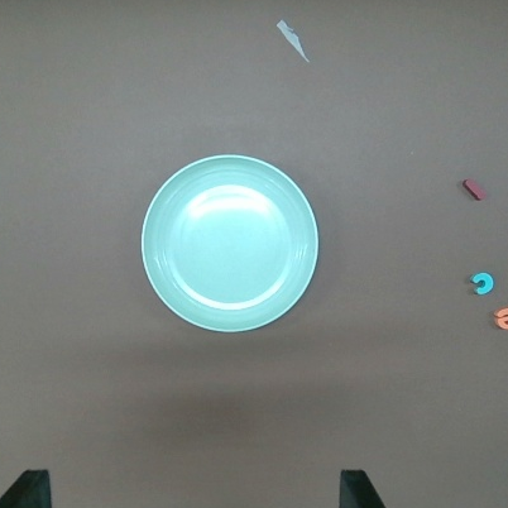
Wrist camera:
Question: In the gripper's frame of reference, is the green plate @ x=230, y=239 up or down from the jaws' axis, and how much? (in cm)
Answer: up by 9.0

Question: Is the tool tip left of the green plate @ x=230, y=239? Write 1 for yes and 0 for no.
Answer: 1

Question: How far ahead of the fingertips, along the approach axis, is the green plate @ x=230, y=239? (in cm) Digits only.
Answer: 40.9

